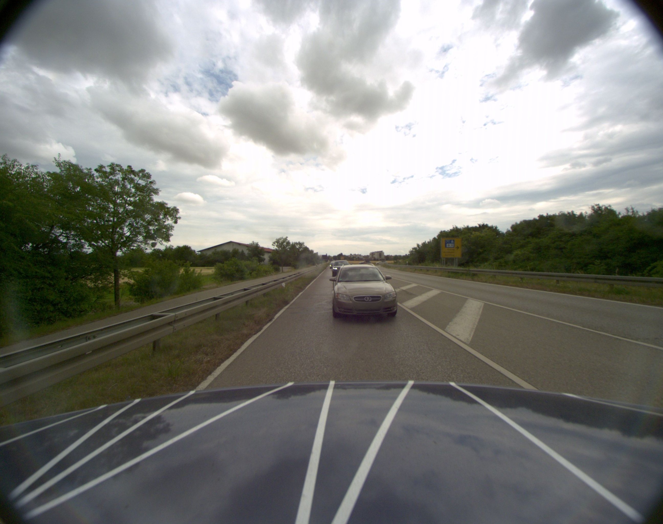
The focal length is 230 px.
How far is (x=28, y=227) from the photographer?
213 inches

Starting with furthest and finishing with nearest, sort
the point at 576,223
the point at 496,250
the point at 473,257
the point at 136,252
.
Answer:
1. the point at 473,257
2. the point at 496,250
3. the point at 576,223
4. the point at 136,252

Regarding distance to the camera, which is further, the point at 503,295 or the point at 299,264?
the point at 299,264

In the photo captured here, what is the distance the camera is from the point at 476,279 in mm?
15606

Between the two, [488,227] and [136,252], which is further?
[488,227]

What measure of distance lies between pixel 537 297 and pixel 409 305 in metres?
5.35

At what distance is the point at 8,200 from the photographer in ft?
16.6

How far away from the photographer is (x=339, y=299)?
601cm

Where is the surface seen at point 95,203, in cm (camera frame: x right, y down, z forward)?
(-832, -213, 816)

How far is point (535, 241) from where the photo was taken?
23.5 m

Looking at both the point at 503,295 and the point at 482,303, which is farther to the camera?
the point at 503,295

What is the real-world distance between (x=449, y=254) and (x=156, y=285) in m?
23.9

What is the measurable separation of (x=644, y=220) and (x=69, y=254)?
107ft

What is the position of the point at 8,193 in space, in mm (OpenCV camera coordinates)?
(-7451, -1632, 5342)

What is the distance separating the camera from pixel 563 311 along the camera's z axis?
22.4 ft

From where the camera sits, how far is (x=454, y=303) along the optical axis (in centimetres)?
860

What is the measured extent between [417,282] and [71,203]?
674 inches

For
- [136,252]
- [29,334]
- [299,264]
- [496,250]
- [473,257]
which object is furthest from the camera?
[299,264]

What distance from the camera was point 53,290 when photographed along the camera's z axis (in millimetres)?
6979

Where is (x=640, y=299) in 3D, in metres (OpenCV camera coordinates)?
(9.67, 1.09, 7.32)

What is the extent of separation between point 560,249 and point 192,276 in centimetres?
3040

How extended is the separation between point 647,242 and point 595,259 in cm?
258

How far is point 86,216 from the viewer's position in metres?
7.28
